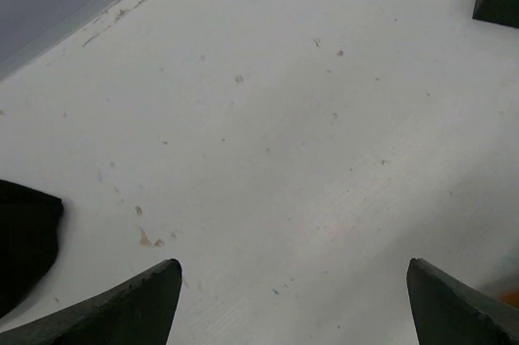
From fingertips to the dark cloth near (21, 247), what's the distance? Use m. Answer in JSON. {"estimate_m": 0.316}
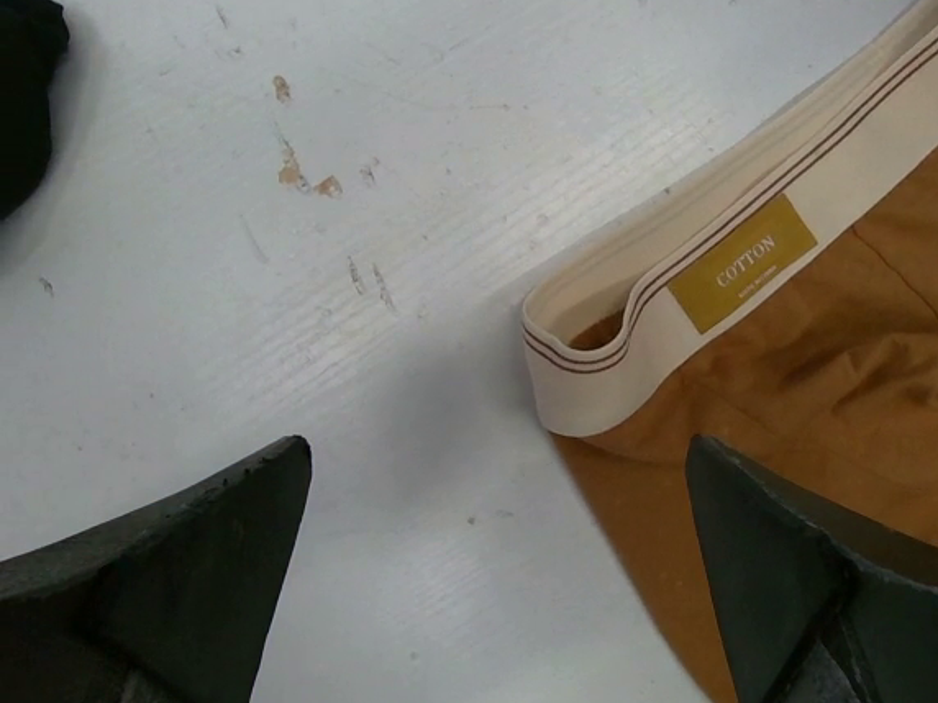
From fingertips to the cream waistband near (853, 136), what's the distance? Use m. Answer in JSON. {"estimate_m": 0.191}
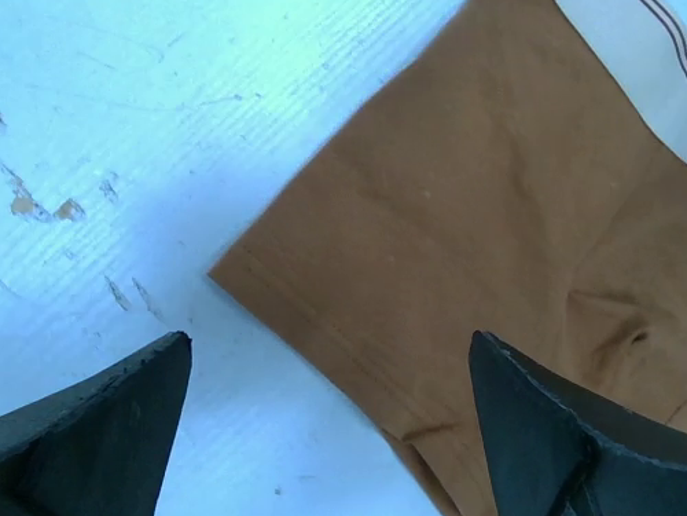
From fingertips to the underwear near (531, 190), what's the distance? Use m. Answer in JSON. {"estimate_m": 0.118}
